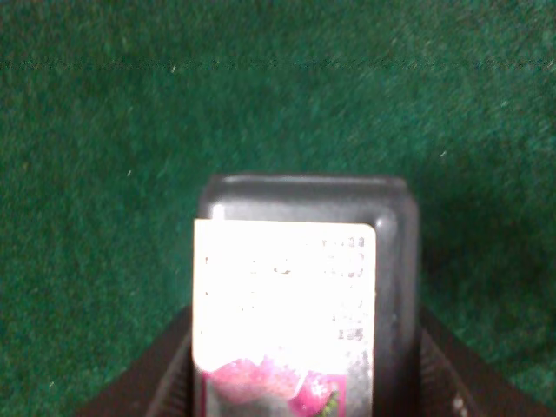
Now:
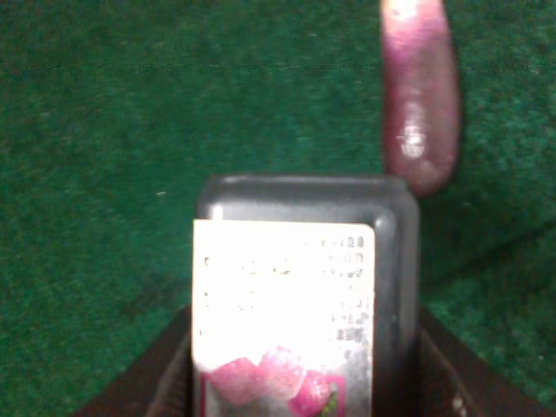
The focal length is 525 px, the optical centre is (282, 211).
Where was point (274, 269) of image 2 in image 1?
moved
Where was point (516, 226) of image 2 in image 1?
out of view
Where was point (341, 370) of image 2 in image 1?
moved
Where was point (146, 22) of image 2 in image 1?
out of view
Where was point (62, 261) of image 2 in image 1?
hidden
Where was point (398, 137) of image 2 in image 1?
out of view
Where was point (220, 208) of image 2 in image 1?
moved
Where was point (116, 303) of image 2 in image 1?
hidden
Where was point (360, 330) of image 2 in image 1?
moved
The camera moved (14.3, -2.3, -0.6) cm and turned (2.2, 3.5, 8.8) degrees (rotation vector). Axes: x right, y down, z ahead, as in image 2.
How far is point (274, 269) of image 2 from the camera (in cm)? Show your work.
Same point in image 1: it moved, so can't triangulate
Depth by eye ≈ 9.0 cm
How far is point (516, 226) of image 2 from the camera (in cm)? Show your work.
Same point in image 1: out of view, so can't triangulate
Depth by eye ≈ 33.6 cm
